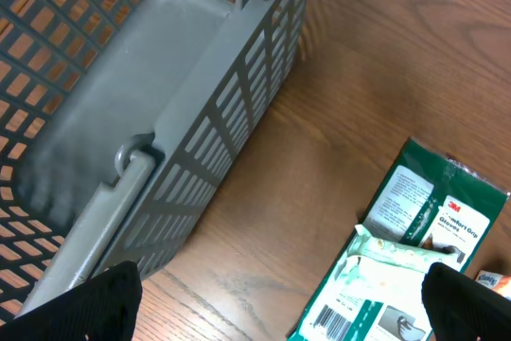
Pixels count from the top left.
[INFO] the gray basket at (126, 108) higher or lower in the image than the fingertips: Higher.
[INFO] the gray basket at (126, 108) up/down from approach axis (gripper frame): 3.2 cm down.
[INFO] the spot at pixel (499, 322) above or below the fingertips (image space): Below.
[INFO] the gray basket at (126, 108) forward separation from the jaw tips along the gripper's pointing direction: 32.9 cm.
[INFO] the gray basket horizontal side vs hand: Left.
